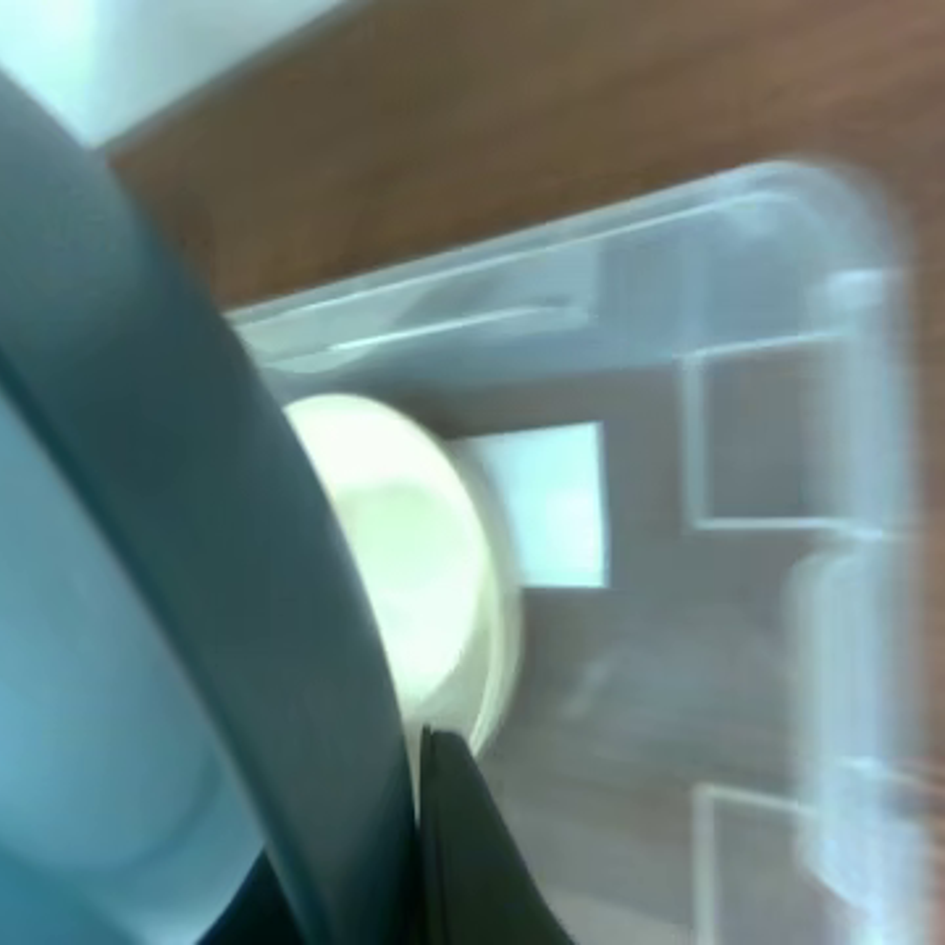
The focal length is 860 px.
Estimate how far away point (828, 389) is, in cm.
30.9
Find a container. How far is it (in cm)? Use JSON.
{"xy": [649, 350], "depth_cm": 35.6}
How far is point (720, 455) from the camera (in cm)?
33.5
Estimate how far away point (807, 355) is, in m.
0.31
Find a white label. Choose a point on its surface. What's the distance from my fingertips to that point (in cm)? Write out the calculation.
Where the fingertips would meet: pixel (368, 781), depth ≈ 9.5 cm
White label: pixel (539, 463), depth ≈ 39.0 cm
Ahead = object depth - fingertip depth = 39.0 - 9.5 = 29.5 cm
Right of the fingertips ≈ 7.7 cm
Down from the fingertips ≈ -3.8 cm
Total distance = sqrt(ahead^2 + right^2 + down^2) = sqrt(29.5^2 + 7.7^2 + (-3.8)^2) = 30.7 cm
